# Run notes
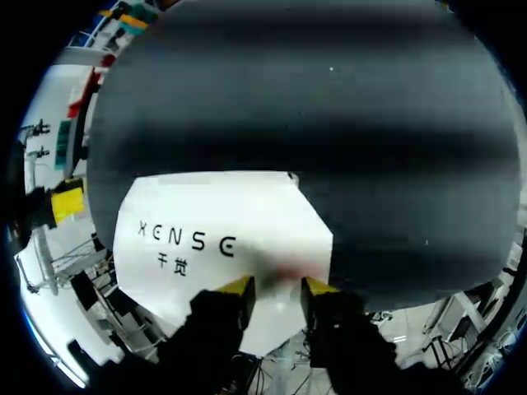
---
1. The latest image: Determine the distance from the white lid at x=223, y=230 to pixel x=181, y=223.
Around 50 mm.
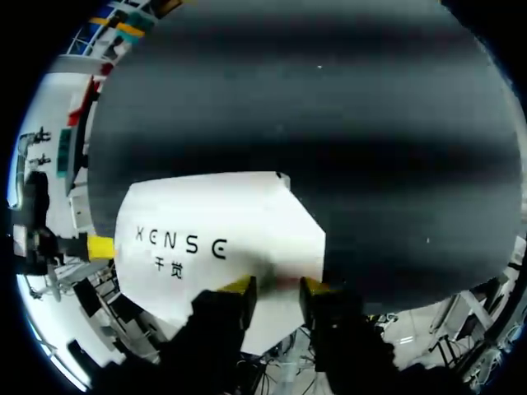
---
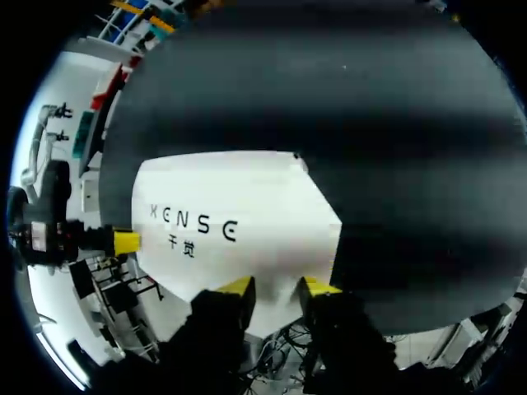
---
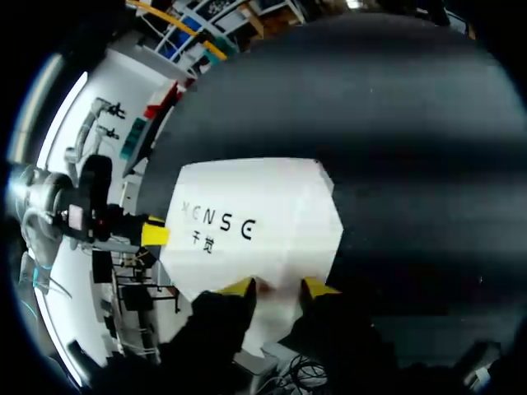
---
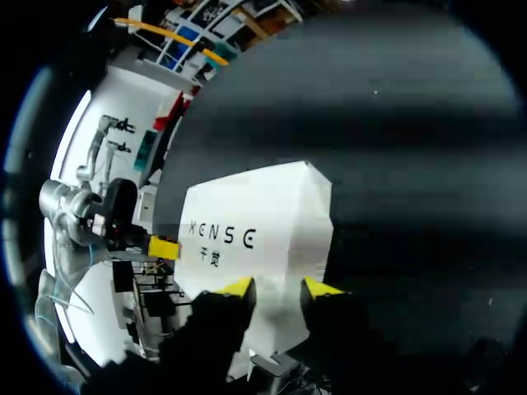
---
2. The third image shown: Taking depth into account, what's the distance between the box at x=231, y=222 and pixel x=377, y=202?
Around 120 mm.
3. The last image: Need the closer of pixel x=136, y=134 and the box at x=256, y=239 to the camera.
The box at x=256, y=239.
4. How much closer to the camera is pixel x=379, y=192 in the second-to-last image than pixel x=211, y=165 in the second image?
58 mm.
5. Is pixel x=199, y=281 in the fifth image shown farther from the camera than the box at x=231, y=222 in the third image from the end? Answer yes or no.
Yes.
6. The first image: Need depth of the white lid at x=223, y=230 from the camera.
Around 147 mm.
